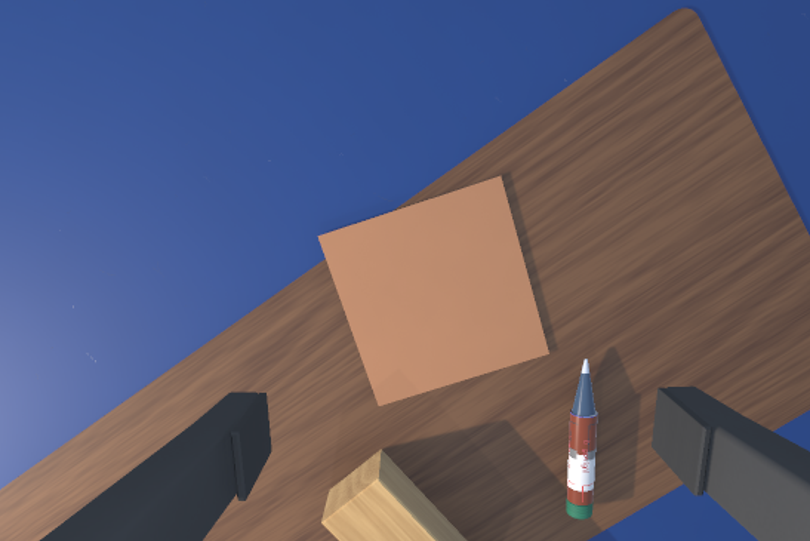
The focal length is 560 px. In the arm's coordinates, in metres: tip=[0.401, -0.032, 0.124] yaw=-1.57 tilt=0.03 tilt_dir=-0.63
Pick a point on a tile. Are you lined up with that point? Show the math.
Tile: at (436, 291)
Going straight down, the gripper lands at: (427, 284)
Gap right in the picture ≈ 0.005 m
Gap up in the picture ≈ -0.004 m
Picture right, in the arm's axes = (cos(yaw), sin(yaw)) = (cos(-1.57), sin(-1.57)) = (0.001, -1.000)
Picture up, in the arm's axes = (-sin(yaw), cos(yaw)) = (1.000, 0.001)
Move = gap right · picture right + gap up · picture up = 0.005 · (0.001, -1.000) + (-0.004) · (1.000, 0.001) = (-0.004, -0.005) m
Target = tip + move = (0.401, -0.032) + (-0.004, -0.005) = (0.397, -0.037) m
Distance to move = √((-0.004)² + (-0.005)²) = 0.006 m
Lined up (within 0.02 m)? 0.006 < 0.02, so yes
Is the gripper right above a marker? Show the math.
Marker: at (582, 449)
Going straight down, the gripper lands at: (427, 284)
Gap right in the picture ≈ 0.092 m
Gap up in the picture ≈ -0.100 m
Picture right, in the arm's axes = (cos(yaw), sin(yaw)) = (cos(-1.57), sin(-1.57)) = (0.001, -1.000)
Picture up, in the arm's axes = (-sin(yaw), cos(yaw)) = (1.000, 0.001)
Move = gap right · picture right + gap up · picture up = 0.092 · (0.001, -1.000) + (-0.100) · (1.000, 0.001) = (-0.100, -0.092) m
Target = tip + move = (0.401, -0.032) + (-0.100, -0.092) = (0.301, -0.124) m
Distance to move = √((-0.100)² + (-0.092)²) = 0.136 m
Lined up (within 0.02 m)? 0.136 ≥ 0.02, so no
